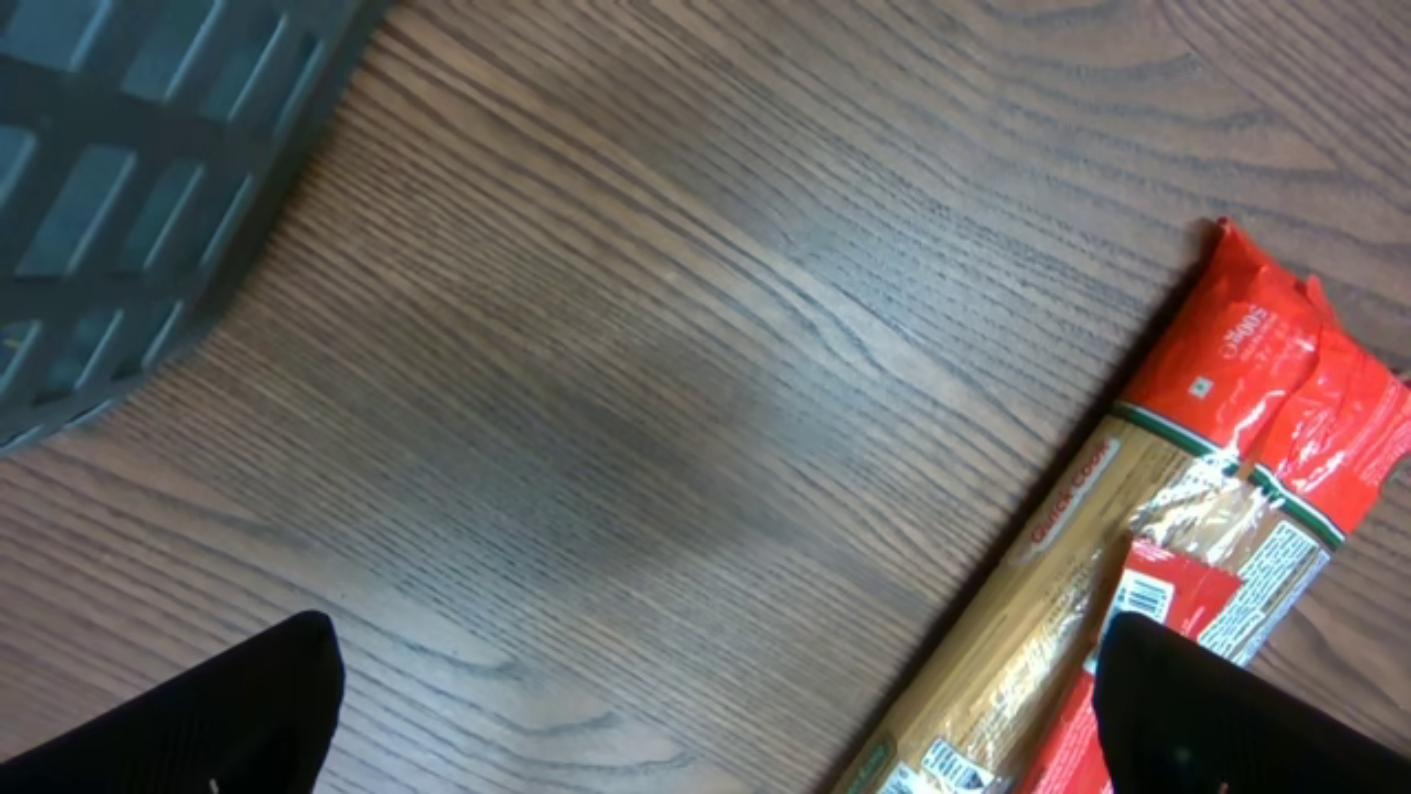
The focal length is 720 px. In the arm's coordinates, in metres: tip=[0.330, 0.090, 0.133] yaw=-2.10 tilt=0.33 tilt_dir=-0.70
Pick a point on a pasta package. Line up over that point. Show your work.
Pasta package: pixel (1246, 444)
Spot straight below the gripper: (681, 443)
Error right in the picture ≈ 0.166 m
Error up in the picture ≈ 0.008 m
Picture right, in the arm's axes = (cos(yaw), sin(yaw)) = (cos(-2.10), sin(-2.10)) = (-0.505, -0.863)
Picture up, in the arm's axes = (-sin(yaw), cos(yaw)) = (0.863, -0.505)
Move = error right × picture right + error up × picture up = 0.166 × (-0.505, -0.863) + 0.008 × (0.863, -0.505) = (-0.077, -0.147) m
New position = tip + move = (0.330, 0.090) + (-0.077, -0.147) = (0.253, -0.057) m
Distance to move = √((-0.077)² + (-0.147)²) = 0.166 m
Lined up before moving (within 0.02 m)? 0.166 ≥ 0.02, so no
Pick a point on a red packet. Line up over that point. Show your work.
Red packet: pixel (1173, 587)
Spot straight below the gripper: (681, 443)
Error right in the picture ≈ 0.142 m
Error up in the picture ≈ -0.034 m
Picture right, in the arm's axes = (cos(yaw), sin(yaw)) = (cos(-2.10), sin(-2.10)) = (-0.505, -0.863)
Picture up, in the arm's axes = (-sin(yaw), cos(yaw)) = (0.863, -0.505)
Move = error right × picture right + error up × picture up = 0.142 × (-0.505, -0.863) + (-0.034) × (0.863, -0.505) = (-0.101, -0.105) m
New position = tip + move = (0.330, 0.090) + (-0.101, -0.105) = (0.229, -0.015) m
Distance to move = √((-0.101)² + (-0.105)²) = 0.146 m
Lined up before moving (within 0.02 m)? 0.146 ≥ 0.02, so no
